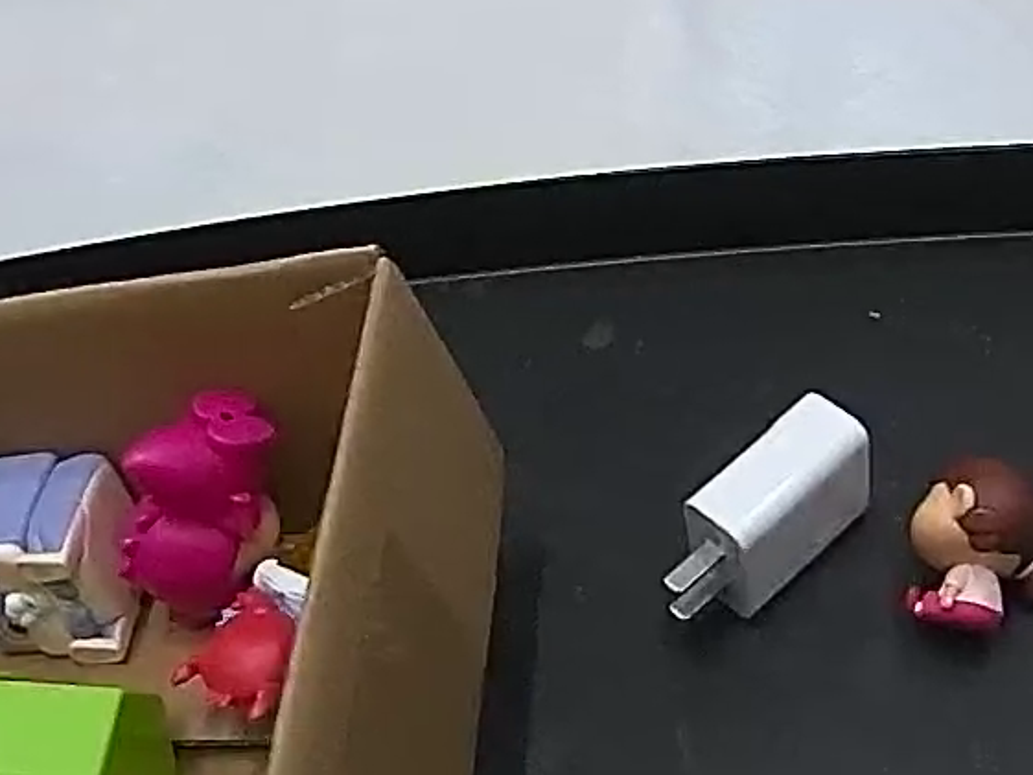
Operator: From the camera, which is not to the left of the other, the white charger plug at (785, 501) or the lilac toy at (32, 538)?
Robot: the white charger plug
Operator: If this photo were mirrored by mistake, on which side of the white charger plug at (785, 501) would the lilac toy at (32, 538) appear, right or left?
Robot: right
